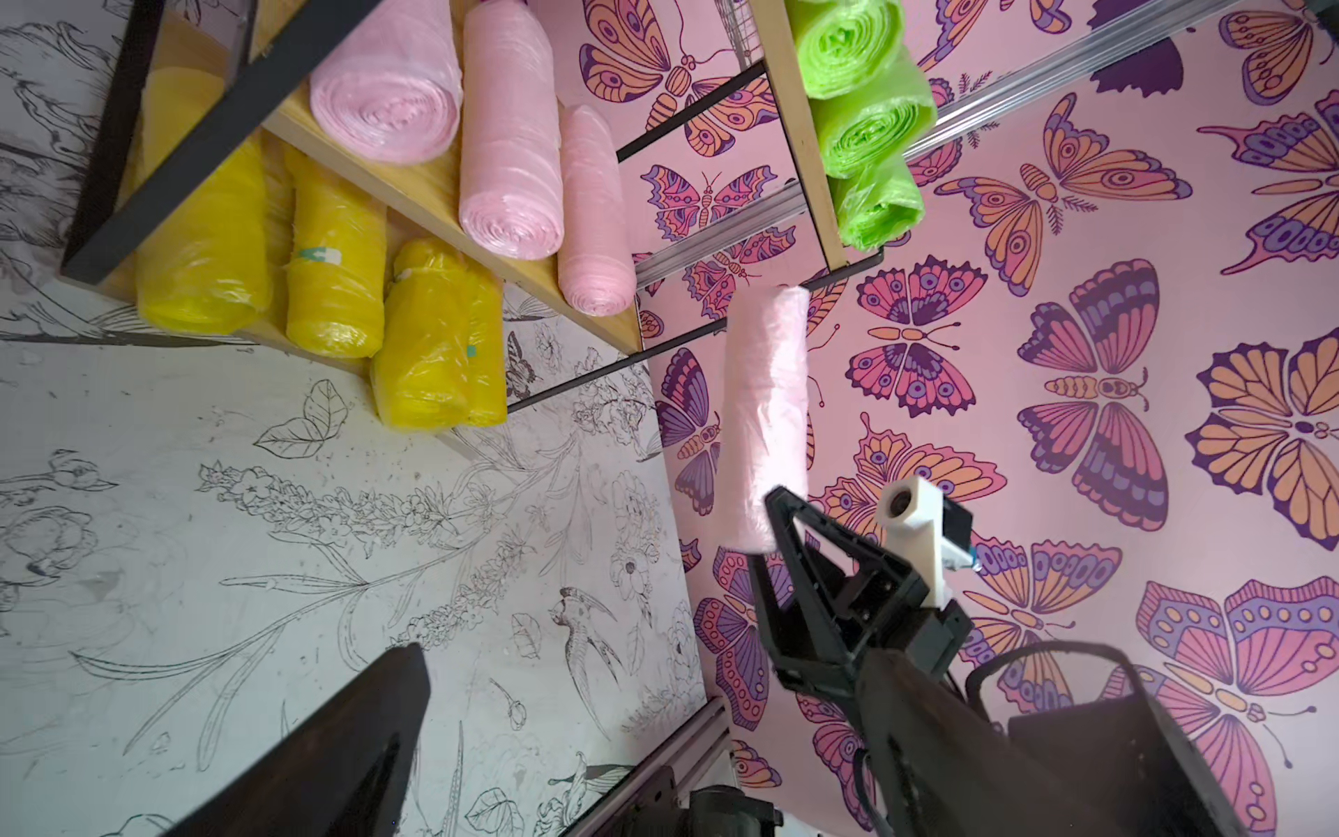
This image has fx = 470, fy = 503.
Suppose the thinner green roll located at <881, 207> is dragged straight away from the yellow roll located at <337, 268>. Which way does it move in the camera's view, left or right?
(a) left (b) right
b
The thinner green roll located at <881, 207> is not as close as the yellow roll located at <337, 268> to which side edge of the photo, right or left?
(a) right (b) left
b
